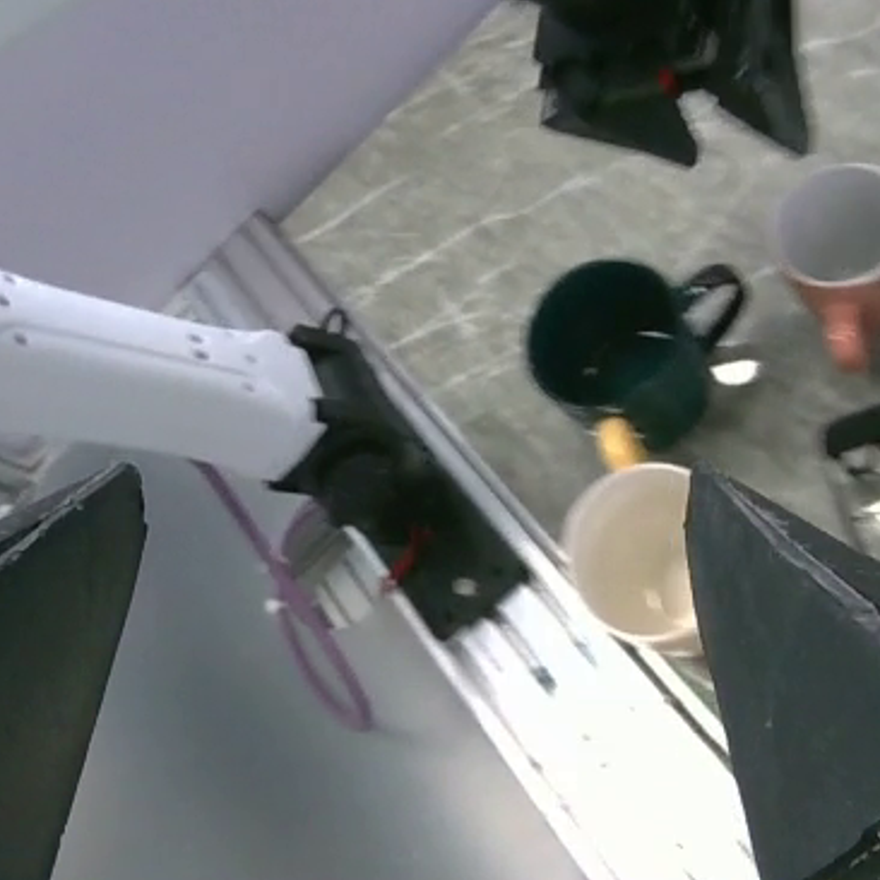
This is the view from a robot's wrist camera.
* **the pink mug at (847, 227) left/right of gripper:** Right.
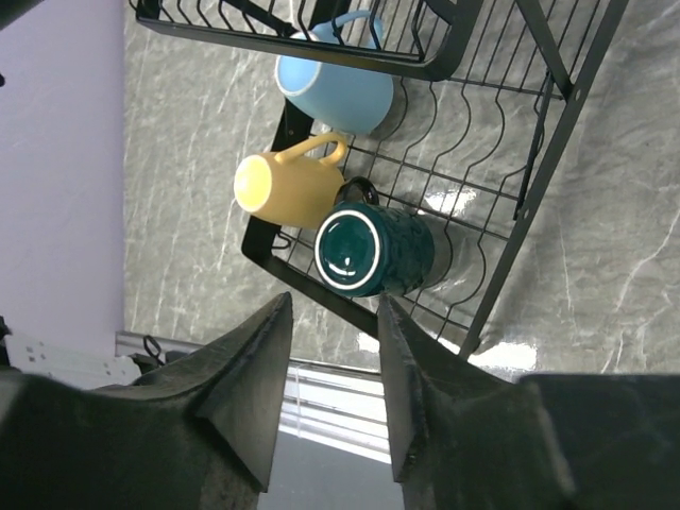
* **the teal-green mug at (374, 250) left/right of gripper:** Right.
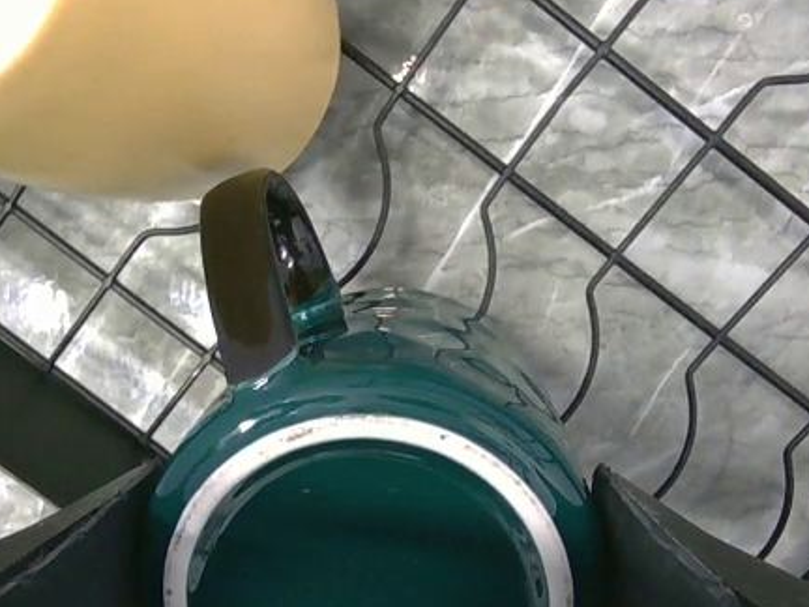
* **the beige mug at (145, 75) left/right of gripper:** Left.
